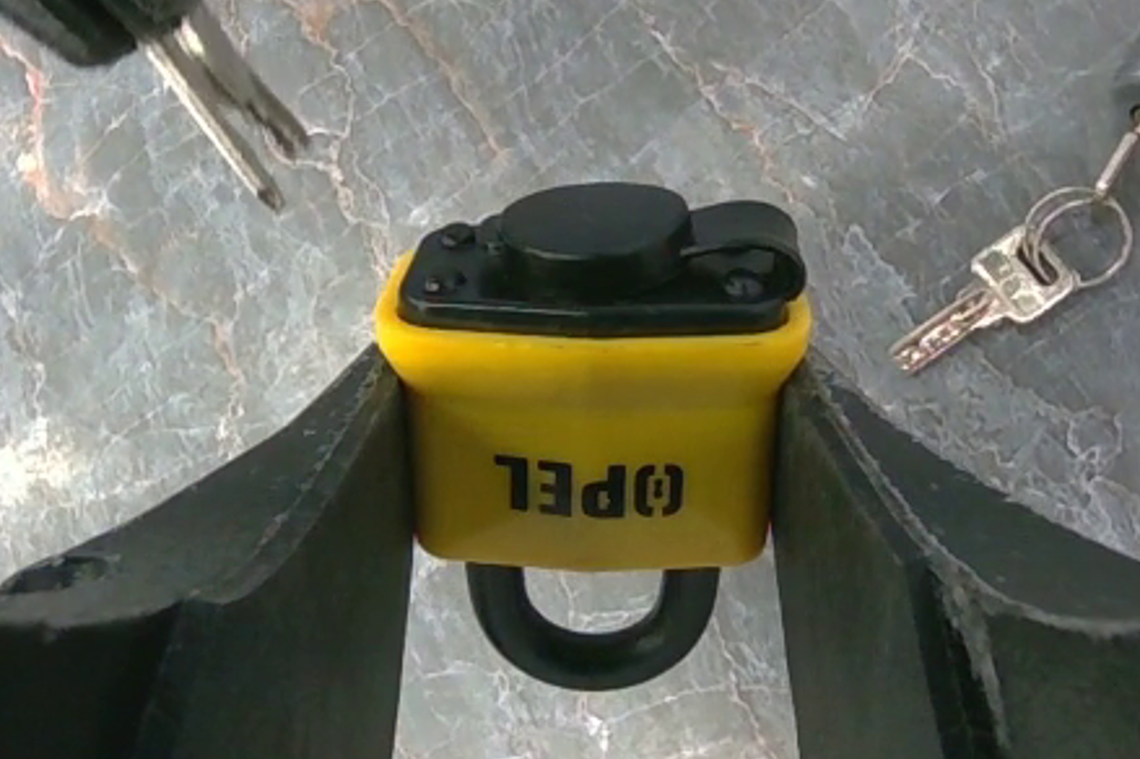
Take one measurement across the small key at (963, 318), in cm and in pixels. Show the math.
Physical size ≈ 3.9 cm
Endpoints: (902, 365), (1053, 251)
Size in the image = √((1053 − 902)² + (365 − 251)²) = 189 px
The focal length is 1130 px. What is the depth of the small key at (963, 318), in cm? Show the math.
Distance = focal length × physical size ÷ size in the image = 1130 × 3.9 ÷ 189 = 23.3 cm
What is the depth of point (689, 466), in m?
0.13
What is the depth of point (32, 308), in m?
0.30
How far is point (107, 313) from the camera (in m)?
0.29
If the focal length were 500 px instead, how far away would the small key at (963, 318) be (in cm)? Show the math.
Distance = focal length × physical size ÷ size in the image = 500 × 3.9 ÷ 189 = 10.3 cm
